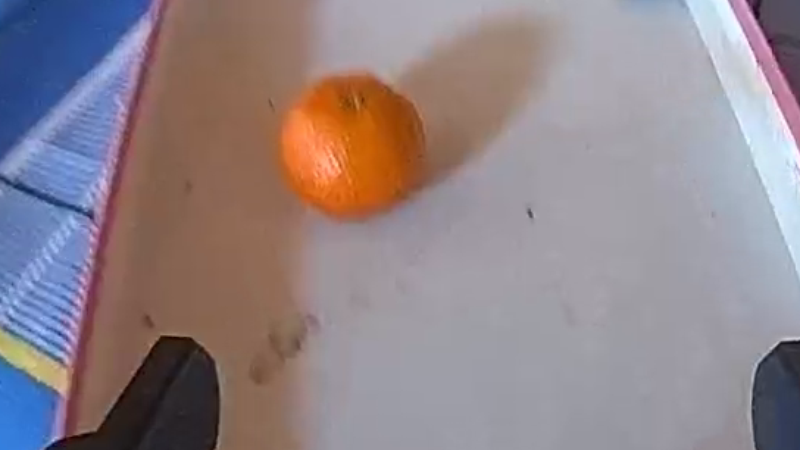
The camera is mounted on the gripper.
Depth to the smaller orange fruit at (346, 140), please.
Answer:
23 centimetres
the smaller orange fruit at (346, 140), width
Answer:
4 centimetres
